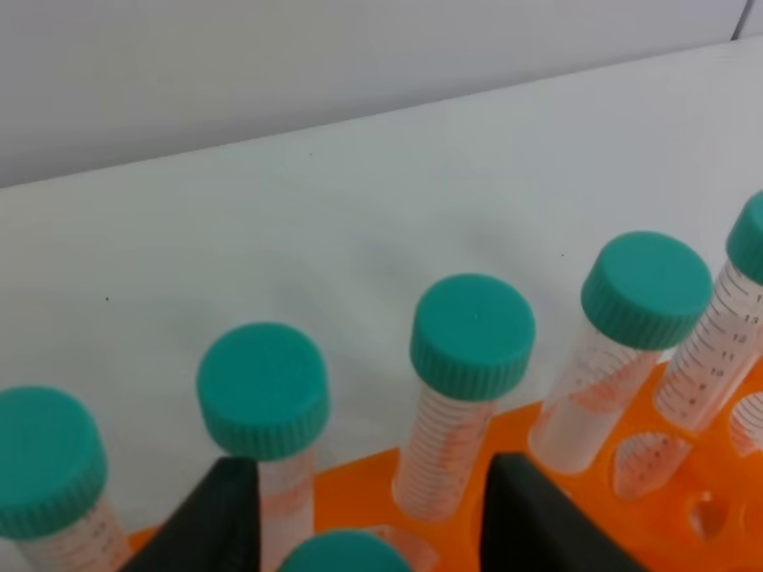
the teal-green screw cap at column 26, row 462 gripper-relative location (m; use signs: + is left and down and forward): 0.047, -0.016, -0.011
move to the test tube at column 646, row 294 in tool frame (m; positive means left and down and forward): -0.047, -0.027, 0.024
